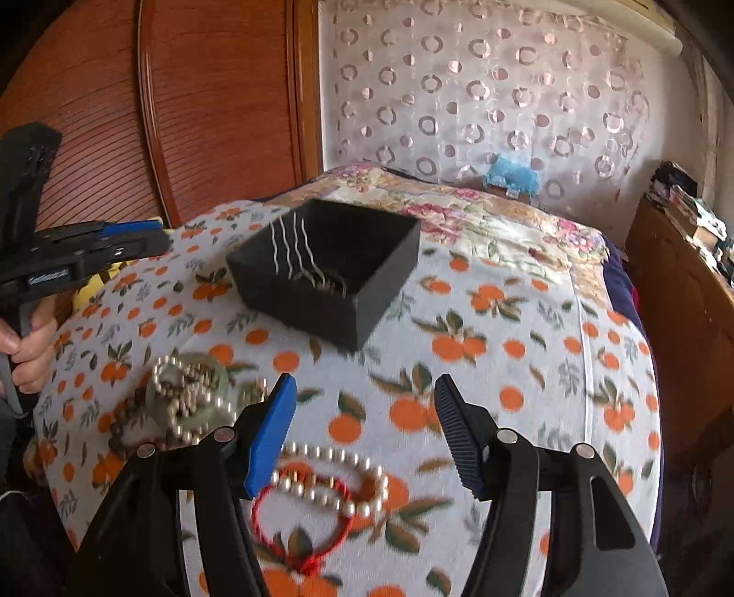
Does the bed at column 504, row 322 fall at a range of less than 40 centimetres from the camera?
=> Yes
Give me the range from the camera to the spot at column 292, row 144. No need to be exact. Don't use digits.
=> One hundred fifteen centimetres
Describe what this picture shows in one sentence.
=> Gripper jaws reach over a bed covered with an orange-fruit print cloth, where beaded jewelry lies near an open black box, with another gripper held by a hand at the left.
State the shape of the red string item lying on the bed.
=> A round loop
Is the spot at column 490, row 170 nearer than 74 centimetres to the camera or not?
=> No
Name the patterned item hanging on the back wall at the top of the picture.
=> A curtain
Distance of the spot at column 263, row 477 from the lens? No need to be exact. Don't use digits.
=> Seven centimetres
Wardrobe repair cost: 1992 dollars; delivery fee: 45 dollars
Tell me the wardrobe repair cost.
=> The wardrobe repair cost is 1992 dollars.
